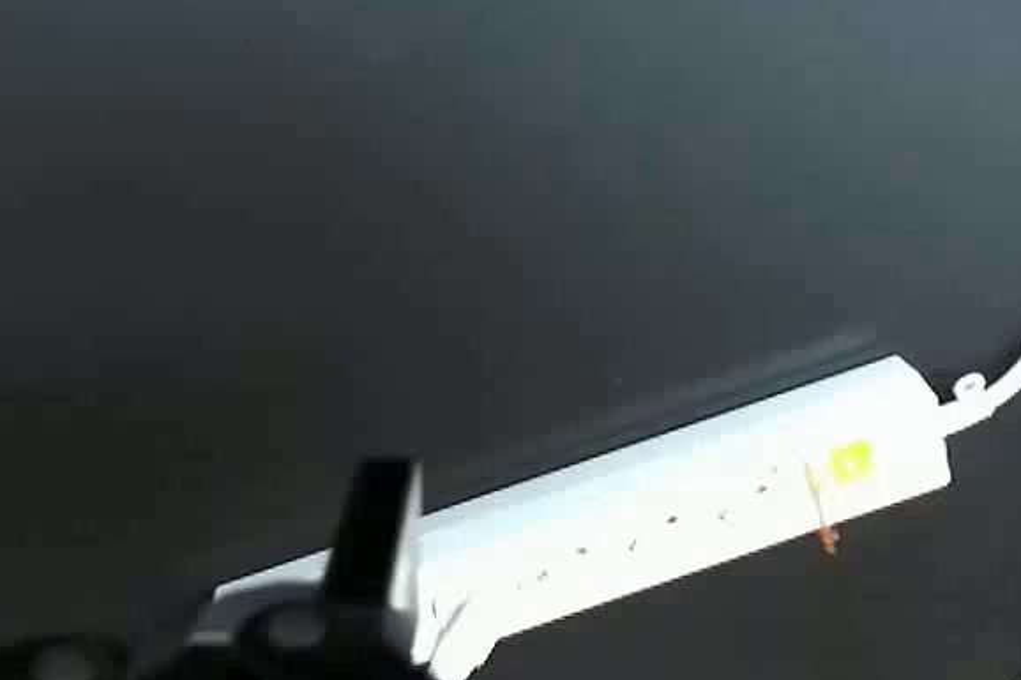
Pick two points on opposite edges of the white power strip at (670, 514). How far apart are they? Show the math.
True span ≈ 6.2 cm
Edge pixels: (643, 441), (692, 571)
Apparent span = √((692 − 643)² + (571 − 441)²) = 139 px
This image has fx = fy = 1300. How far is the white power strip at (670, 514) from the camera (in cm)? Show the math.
Depth = focal length × true span ÷ apparent span = 1300 × 6.2 ÷ 139 = 58.0 cm
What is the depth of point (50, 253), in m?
0.498
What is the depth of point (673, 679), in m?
0.642
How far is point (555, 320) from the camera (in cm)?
54.3
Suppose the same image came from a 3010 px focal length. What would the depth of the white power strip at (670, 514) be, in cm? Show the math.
Depth = focal length × true span ÷ apparent span = 3010 × 6.2 ÷ 139 = 134.3 cm
